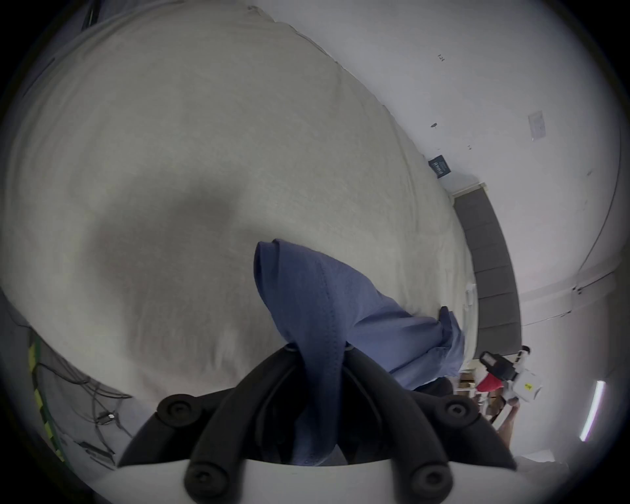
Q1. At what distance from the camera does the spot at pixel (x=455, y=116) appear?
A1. It's 27 inches away.

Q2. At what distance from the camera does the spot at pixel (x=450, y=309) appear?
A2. It's 19 inches away.

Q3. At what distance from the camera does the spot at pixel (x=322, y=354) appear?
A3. It's 3 inches away.

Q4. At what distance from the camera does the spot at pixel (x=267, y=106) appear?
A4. It's 8 inches away.

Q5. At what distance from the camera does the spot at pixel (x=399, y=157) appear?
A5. It's 20 inches away.

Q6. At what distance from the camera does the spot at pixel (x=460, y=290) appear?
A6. It's 24 inches away.

